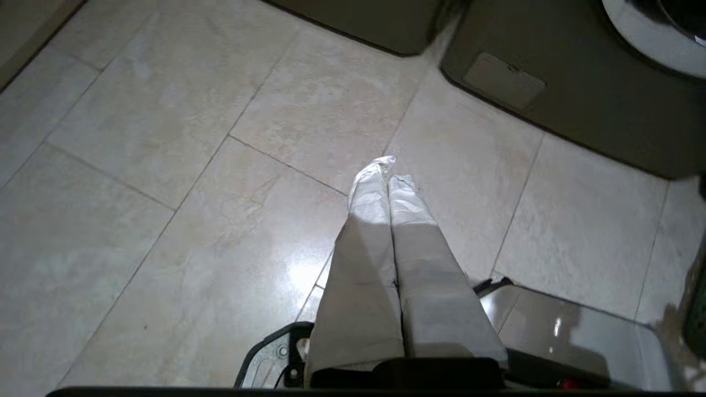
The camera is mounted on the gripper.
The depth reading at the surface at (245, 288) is 796 mm.
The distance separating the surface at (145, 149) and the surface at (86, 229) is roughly 222 mm.
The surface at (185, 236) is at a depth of 816 mm.
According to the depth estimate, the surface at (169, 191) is 840 mm from the camera.
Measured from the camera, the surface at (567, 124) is 873 mm away.
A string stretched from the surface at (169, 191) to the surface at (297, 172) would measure 299 mm.
